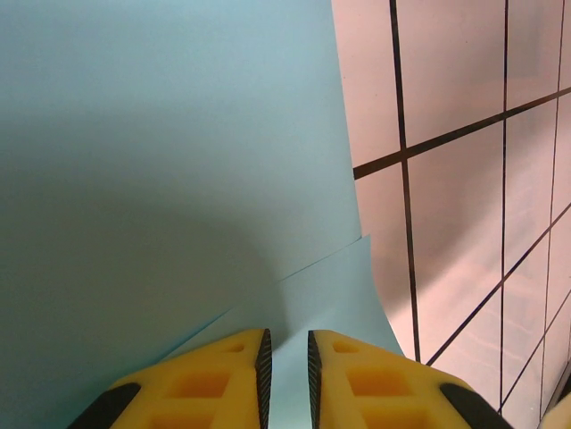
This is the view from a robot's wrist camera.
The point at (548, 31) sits 21.6 cm from the camera.
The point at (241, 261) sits 8.9 cm from the camera.
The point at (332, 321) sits 11.4 cm from the camera.
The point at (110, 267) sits 6.9 cm from the camera.
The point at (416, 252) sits 14.4 cm from the camera.
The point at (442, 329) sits 17.0 cm from the camera.
